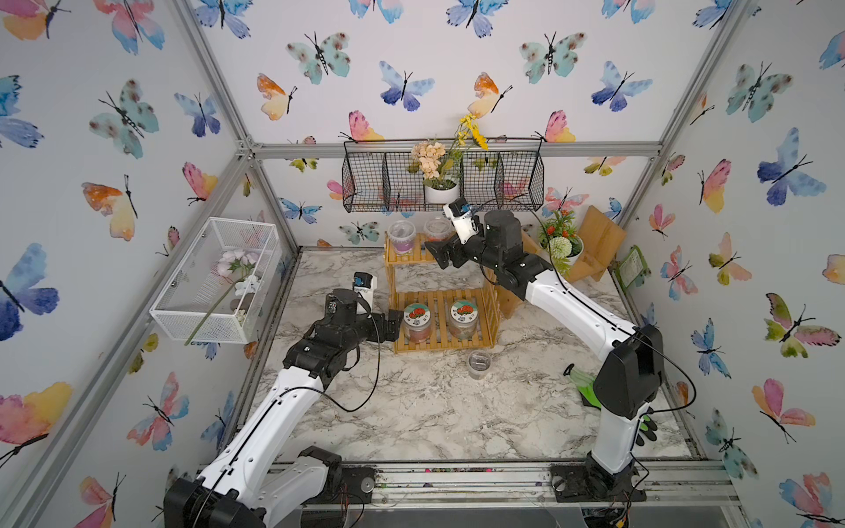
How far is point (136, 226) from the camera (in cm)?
64.0
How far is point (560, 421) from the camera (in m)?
0.851
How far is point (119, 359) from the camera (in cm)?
52.8
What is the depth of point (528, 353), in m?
0.974
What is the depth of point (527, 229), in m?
1.182
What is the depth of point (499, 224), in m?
0.620
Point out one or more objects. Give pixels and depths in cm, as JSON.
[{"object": "purple seed plastic jar", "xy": [402, 233], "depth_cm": 79.9}, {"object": "dark seed plastic jar", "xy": [479, 361], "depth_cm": 88.8}, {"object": "bamboo two-tier shelf", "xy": [461, 318], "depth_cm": 91.8}, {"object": "white pot peach flowers", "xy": [440, 167], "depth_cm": 87.8}, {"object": "pink artificial flower stem", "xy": [237, 265], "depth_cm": 75.9}]
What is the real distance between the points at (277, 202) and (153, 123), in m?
0.434
